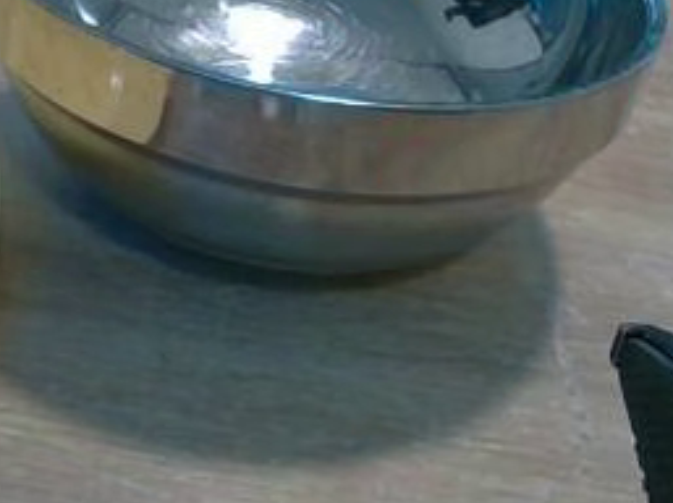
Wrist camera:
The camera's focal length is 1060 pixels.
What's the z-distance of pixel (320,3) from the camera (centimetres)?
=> 30.7 cm.
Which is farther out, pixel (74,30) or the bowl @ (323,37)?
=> The bowl @ (323,37).
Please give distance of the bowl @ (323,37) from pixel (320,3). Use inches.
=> 0.5 in.
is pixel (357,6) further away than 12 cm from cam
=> Yes.
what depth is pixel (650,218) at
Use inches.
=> 12.7 in.
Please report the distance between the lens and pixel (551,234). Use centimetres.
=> 30.4 cm.
